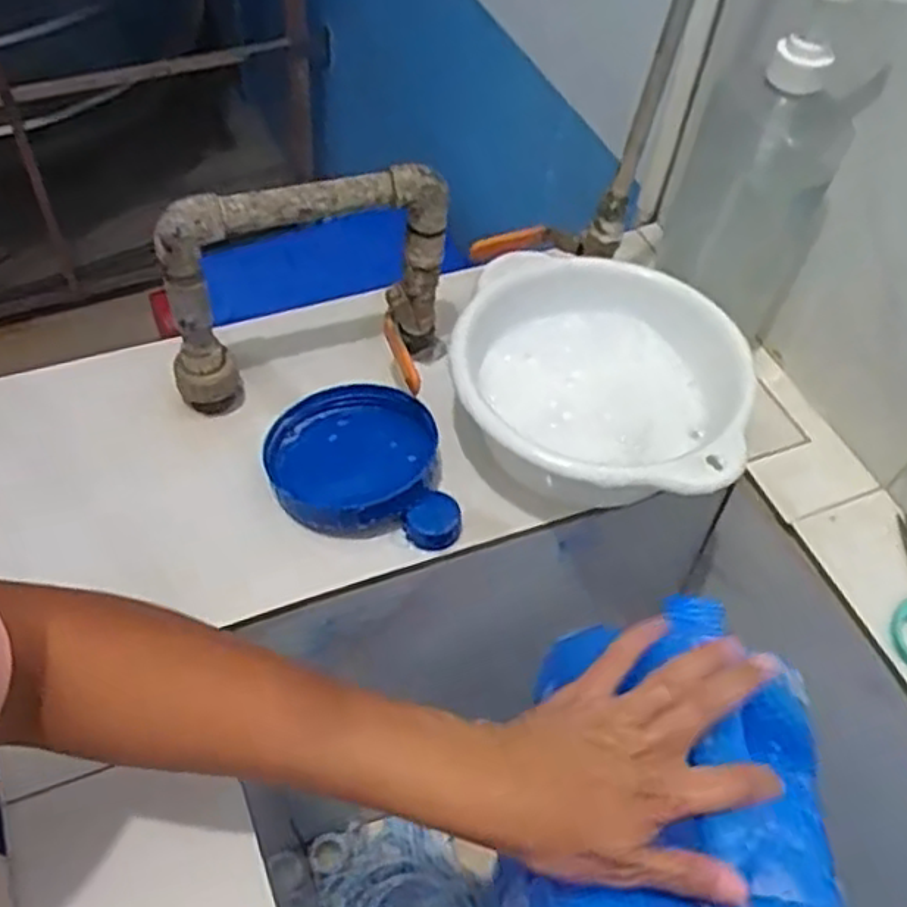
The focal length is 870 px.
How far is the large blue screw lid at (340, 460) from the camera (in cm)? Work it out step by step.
Edge pixels: (262, 460), (438, 461)
Physical size ~ 12.5 cm
Apparent size = sqrt((438 - 262)**2 + (461 - 460)**2) = 176 px
Distance = focal length * physical size / apparent size = 870 * 12.5 / 176 = 61.8 cm
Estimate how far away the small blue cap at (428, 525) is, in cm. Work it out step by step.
Edge pixels: (432, 490), (432, 553)
Physical size ~ 4.3 cm
Apparent size = 553 - 490 = 63 px
Distance = focal length * physical size / apparent size = 870 * 4.3 / 63 = 59.4 cm
